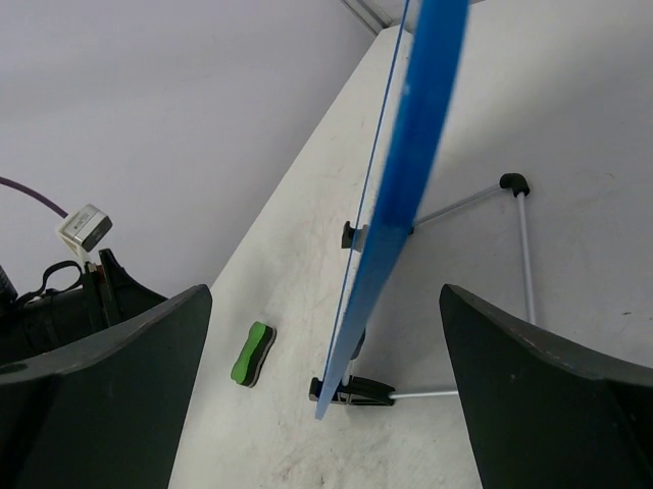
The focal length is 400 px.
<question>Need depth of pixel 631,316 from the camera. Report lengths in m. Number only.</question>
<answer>0.194</answer>
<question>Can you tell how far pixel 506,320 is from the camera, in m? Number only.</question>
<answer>0.105</answer>
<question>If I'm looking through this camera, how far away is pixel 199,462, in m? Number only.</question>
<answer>0.465</answer>
